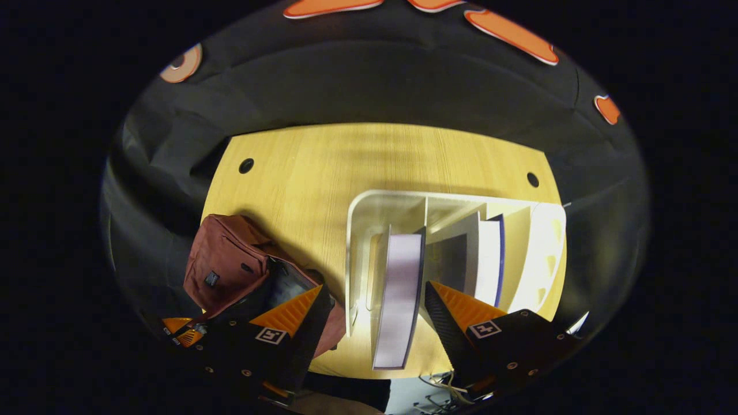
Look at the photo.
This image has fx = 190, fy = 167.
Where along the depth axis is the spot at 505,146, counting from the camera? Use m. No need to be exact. roughly 0.43 m
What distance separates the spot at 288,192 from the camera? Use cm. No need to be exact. roughly 41 cm
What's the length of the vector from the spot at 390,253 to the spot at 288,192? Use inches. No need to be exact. roughly 14 in
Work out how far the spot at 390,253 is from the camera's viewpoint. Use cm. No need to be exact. roughly 15 cm
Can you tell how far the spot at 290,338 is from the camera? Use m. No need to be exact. roughly 0.07 m
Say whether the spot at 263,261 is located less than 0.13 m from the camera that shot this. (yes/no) no
